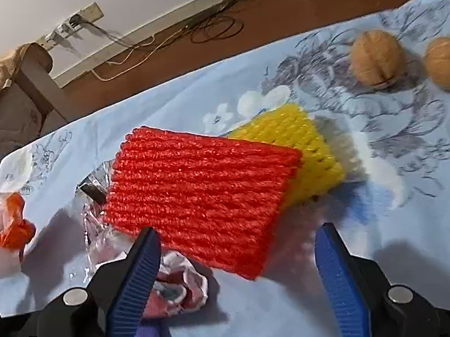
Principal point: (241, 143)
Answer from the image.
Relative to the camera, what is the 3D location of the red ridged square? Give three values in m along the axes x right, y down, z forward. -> (-0.013, 0.022, 0.154)
